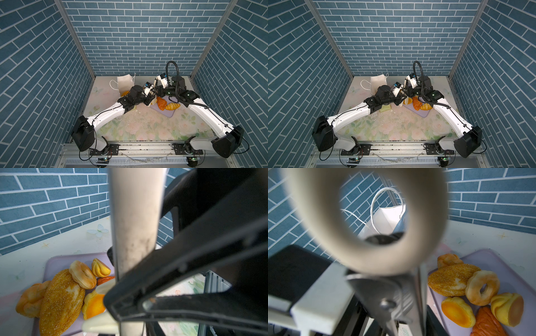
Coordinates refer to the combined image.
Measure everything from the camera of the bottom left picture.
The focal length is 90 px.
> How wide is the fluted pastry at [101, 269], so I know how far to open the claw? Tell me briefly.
About 72 millimeters, judging by the image.
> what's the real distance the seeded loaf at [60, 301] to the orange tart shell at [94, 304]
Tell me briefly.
Just about 80 millimeters.
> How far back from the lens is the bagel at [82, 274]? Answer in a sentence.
Its depth is about 285 millimeters.
